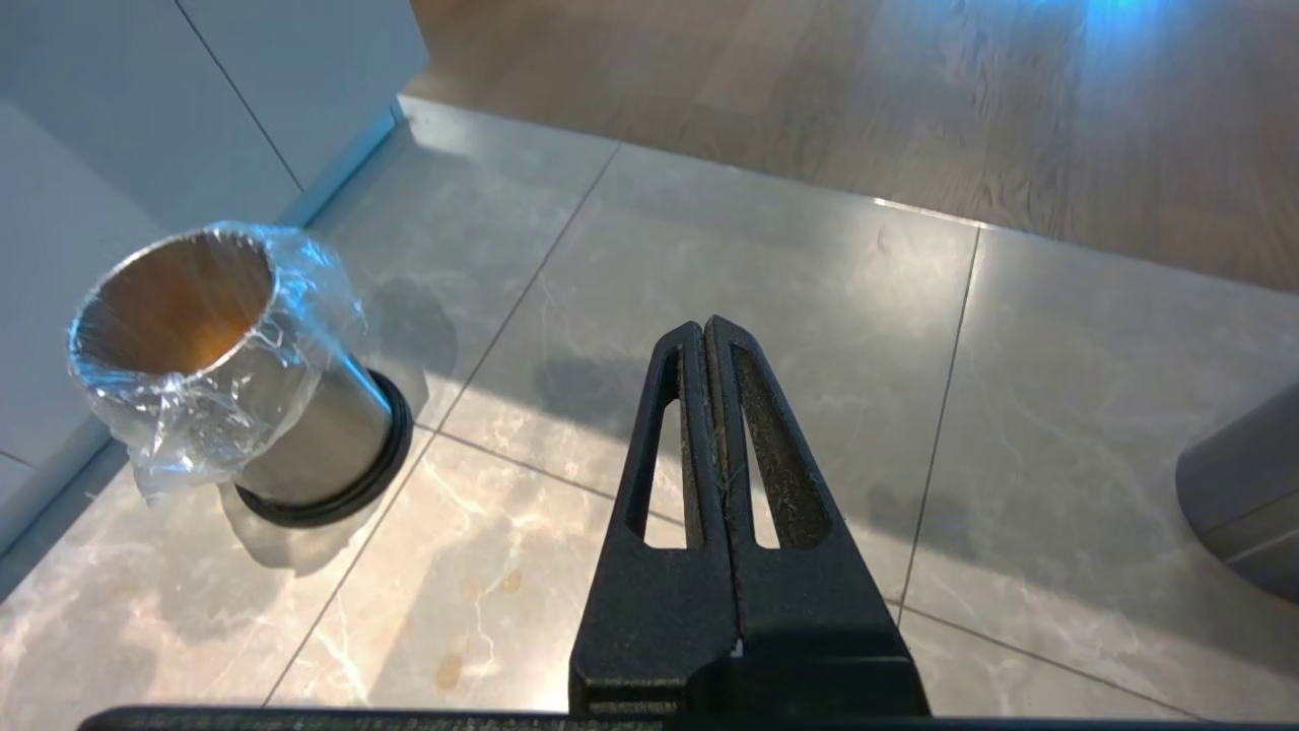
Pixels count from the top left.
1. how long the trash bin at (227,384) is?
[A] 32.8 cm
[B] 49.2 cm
A
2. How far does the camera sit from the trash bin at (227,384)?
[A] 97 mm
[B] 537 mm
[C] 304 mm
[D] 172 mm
B
